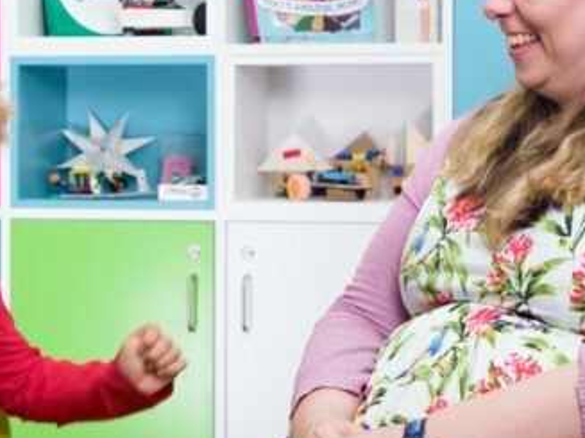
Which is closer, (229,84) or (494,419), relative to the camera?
(494,419)

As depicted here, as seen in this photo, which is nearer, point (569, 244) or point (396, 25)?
point (569, 244)

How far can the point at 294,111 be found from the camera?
10.7 ft

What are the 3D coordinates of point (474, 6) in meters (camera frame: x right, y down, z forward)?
(0.37, -0.44, 2.82)

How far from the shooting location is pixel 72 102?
10.8 feet

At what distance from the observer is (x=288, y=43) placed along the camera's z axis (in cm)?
293

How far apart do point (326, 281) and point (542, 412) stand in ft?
4.79

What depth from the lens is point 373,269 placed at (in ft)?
6.09

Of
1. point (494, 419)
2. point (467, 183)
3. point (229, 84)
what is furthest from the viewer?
point (229, 84)

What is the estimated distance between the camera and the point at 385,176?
313cm

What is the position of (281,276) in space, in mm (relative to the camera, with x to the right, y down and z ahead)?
(-23, 121, 2916)

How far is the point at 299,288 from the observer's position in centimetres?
291

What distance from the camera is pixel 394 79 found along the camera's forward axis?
3.21 meters

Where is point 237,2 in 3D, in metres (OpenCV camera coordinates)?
(-0.12, -0.48, 3.01)

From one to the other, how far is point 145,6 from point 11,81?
339 mm

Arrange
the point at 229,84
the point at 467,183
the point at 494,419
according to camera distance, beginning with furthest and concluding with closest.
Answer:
1. the point at 229,84
2. the point at 467,183
3. the point at 494,419

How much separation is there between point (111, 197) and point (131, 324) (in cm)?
29

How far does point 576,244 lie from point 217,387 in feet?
4.90

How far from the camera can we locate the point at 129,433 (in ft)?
9.83

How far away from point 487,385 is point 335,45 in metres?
1.44

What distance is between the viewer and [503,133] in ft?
5.84

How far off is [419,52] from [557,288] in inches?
53.1

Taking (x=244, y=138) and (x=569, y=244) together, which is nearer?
(x=569, y=244)
